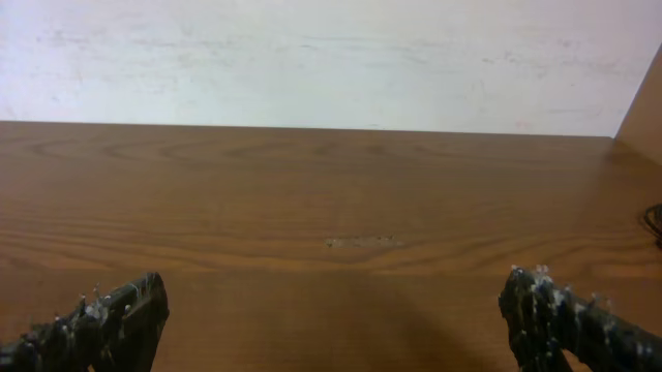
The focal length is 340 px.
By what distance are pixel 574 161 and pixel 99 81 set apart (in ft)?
2.627

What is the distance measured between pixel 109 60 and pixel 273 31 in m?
0.276

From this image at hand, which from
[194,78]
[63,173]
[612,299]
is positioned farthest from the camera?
[194,78]

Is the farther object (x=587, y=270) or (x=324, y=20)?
(x=324, y=20)

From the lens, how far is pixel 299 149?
54.3 centimetres

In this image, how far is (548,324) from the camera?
7.6 cm

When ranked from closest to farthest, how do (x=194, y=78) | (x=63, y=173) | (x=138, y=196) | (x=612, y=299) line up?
(x=612, y=299)
(x=138, y=196)
(x=63, y=173)
(x=194, y=78)

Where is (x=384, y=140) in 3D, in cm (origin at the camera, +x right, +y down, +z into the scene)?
(9.8, -7.7, 58.2)

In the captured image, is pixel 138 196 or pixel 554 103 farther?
pixel 554 103

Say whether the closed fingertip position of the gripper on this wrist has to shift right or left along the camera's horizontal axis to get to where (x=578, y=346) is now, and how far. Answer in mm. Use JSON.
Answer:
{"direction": "right", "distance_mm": 51}

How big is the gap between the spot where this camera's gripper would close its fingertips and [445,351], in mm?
208

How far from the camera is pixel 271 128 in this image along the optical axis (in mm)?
607

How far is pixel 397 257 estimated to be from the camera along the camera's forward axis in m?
0.341

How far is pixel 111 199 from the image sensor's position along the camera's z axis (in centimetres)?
40.8

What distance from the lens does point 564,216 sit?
0.413 metres

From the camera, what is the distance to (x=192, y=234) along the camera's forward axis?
362 millimetres

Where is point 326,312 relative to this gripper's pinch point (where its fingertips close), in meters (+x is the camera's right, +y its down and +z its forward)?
(-0.001, 0.074, 0.188)

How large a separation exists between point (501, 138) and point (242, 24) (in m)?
0.487

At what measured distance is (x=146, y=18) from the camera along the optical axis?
0.514 m

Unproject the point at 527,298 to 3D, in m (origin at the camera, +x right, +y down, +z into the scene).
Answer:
(0.050, 0.029, 0.084)

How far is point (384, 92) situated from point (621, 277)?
1.332 feet

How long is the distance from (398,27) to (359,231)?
0.348 m

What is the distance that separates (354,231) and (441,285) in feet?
0.350

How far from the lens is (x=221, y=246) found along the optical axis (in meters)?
0.348

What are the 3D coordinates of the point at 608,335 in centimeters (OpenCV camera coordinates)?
(5.1, 2.7, 6.0)

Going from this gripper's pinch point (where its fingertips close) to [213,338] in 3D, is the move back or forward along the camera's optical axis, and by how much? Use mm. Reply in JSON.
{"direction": "forward", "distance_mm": 165}

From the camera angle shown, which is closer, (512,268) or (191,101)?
(512,268)
